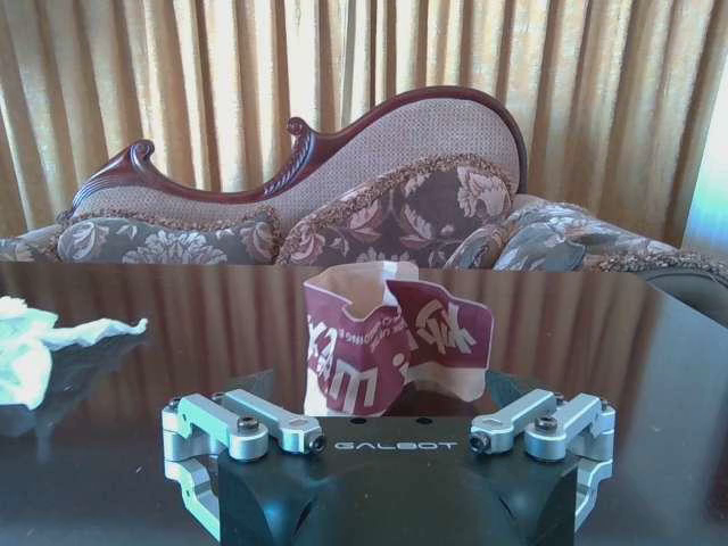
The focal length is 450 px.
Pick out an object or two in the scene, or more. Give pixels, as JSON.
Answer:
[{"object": "crumpled wrapper", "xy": [393, 338]}]

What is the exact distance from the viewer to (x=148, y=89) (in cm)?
198.5

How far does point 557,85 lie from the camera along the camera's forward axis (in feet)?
6.506

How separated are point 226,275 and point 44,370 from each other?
20.4cm

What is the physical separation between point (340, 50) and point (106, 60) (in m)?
1.038

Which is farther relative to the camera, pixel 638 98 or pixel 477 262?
pixel 638 98

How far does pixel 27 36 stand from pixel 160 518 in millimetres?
2492

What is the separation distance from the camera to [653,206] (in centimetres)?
211.4

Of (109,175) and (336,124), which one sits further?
(336,124)

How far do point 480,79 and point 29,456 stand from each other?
2147 millimetres

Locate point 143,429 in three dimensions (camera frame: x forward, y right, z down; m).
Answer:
(0.212, -0.104, 0.074)

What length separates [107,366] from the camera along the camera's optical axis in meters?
0.264

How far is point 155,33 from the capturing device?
189.9cm

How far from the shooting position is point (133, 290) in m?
0.390

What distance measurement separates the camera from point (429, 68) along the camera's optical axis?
1.997 m

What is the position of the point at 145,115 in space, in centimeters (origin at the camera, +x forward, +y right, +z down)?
(203.7, -99.3, -73.9)

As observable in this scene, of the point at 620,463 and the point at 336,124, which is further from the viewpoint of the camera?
the point at 336,124

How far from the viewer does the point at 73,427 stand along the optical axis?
21.3 centimetres
